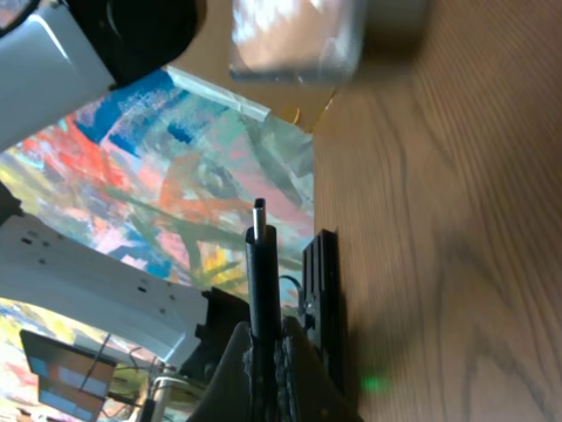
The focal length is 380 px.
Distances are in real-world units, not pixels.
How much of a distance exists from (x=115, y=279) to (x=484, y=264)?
303 mm

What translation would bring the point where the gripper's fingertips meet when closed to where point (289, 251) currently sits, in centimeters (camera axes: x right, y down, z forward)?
(3.1, 8.9, 107.6)

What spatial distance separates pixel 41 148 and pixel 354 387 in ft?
3.146

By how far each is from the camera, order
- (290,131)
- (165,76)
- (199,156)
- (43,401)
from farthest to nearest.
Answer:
(43,401) → (199,156) → (290,131) → (165,76)

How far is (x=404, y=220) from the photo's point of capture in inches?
16.04

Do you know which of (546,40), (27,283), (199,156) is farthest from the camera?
(199,156)

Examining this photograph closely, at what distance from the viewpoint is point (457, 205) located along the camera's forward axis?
344 mm

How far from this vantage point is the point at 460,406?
269 millimetres

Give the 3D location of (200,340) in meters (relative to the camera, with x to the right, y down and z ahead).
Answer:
(-0.075, 0.120, 0.349)

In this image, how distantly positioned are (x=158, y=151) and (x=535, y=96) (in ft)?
2.645

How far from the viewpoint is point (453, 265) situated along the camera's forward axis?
323 mm

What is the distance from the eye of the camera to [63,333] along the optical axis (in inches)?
65.69

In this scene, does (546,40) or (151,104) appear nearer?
(546,40)

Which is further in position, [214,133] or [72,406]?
[72,406]

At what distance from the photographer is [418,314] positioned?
0.339 m

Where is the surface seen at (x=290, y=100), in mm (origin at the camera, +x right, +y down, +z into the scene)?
(20, -235, 809)

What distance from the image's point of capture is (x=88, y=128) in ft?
2.931

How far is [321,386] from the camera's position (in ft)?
0.210

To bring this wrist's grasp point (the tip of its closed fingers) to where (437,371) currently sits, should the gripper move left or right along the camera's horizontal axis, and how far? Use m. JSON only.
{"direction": "right", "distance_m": 0.125}

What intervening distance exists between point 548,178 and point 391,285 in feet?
0.553

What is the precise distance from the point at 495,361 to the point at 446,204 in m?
0.145

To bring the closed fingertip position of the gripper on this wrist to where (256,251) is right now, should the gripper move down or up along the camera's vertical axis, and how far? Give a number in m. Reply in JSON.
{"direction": "up", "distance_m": 0.025}

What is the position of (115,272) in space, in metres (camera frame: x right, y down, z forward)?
(-0.151, 0.056, 0.336)

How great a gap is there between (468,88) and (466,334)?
24.2 cm

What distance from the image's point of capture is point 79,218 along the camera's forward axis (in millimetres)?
1129

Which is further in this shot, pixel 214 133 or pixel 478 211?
pixel 214 133

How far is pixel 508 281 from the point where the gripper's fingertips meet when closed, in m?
0.239
